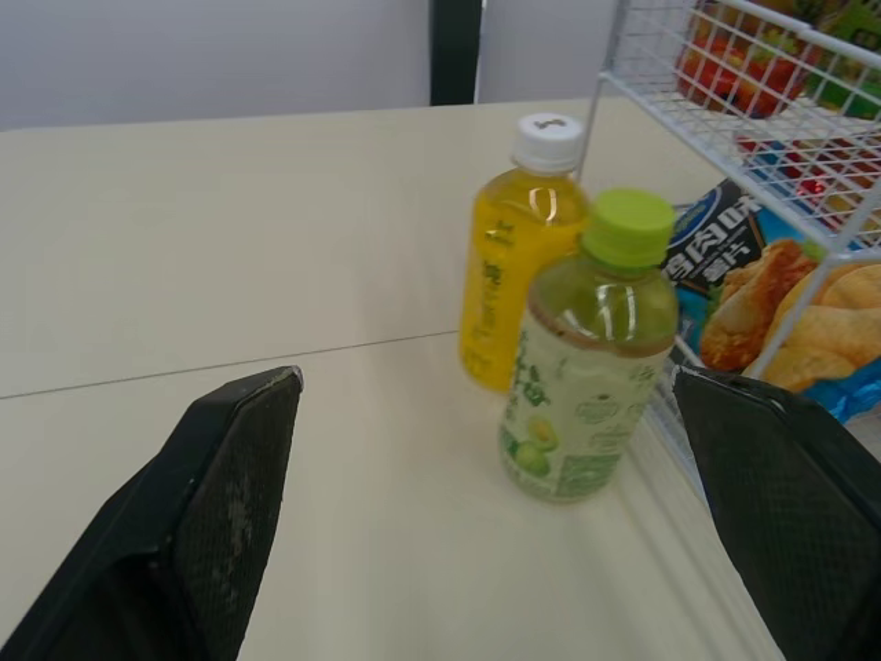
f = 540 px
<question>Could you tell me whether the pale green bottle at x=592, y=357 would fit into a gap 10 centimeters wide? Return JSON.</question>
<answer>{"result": true}</answer>
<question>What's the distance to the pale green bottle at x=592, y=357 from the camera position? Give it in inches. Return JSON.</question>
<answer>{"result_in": 8.2}</answer>
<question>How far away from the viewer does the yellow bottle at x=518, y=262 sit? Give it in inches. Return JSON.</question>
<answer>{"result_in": 10.4}</answer>
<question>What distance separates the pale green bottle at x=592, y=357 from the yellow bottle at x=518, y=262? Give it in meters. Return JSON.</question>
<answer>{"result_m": 0.073}</answer>
